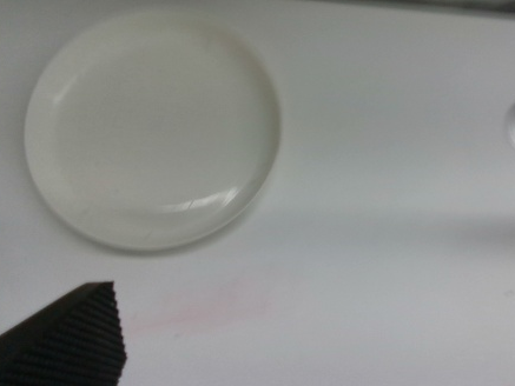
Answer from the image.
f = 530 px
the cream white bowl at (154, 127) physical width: 19.3 cm
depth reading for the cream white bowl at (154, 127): 41.7 cm
